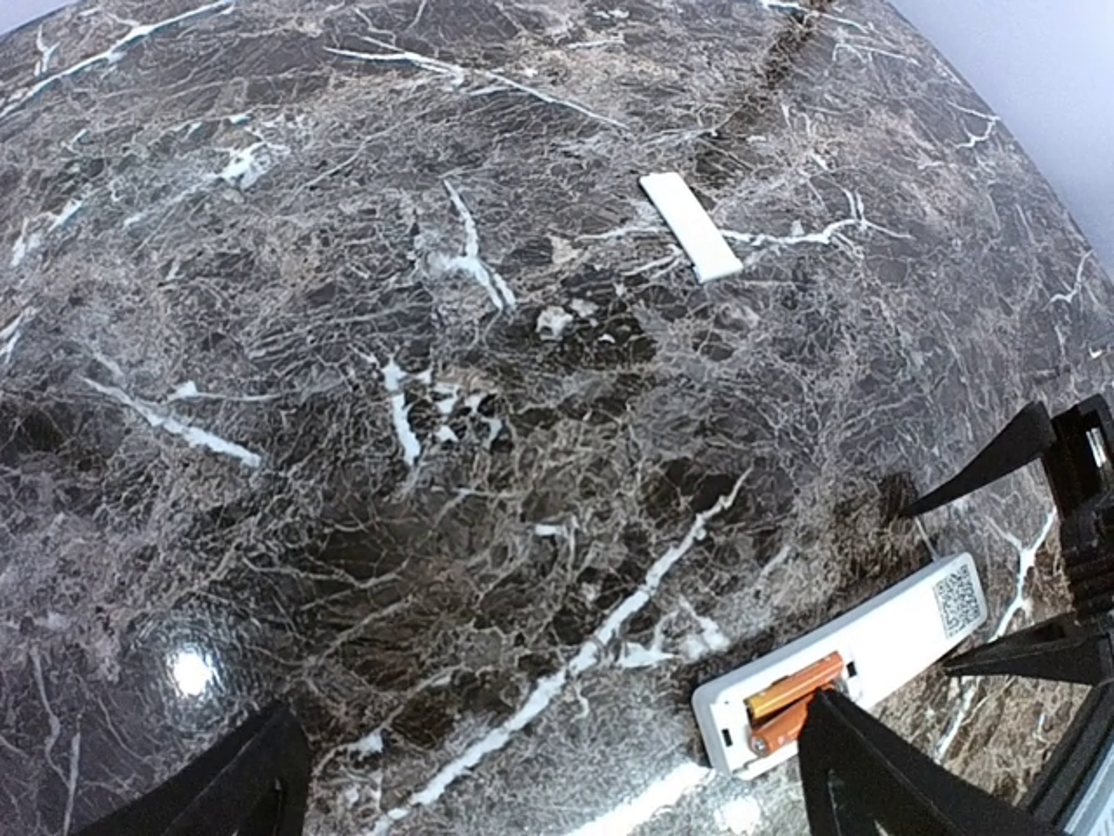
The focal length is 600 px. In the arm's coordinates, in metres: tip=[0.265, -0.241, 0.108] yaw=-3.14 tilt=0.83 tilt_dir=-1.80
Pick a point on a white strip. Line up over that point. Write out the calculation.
White strip: pixel (714, 260)
Spot straight below the gripper: (483, 696)
Error right in the image ≈ 0.102 m
Error up in the image ≈ 0.181 m
Image right, in the arm's axes = (cos(yaw), sin(yaw)) = (cos(-3.14), sin(-3.14)) = (-1.000, -0.002)
Image up, in the arm's axes = (-sin(yaw), cos(yaw)) = (0.002, -1.000)
Move = error right · image right + error up · image up = 0.102 · (-1.000, -0.002) + 0.181 · (0.002, -1.000) = (-0.102, -0.181) m
New position = tip + move = (0.265, -0.241) + (-0.102, -0.181) = (0.163, -0.422) m
Length of the move = √((-0.102)² + (-0.181)²) = 0.208 m
Lined up before moving (within 0.02 m)? 0.208 ≥ 0.02, so no
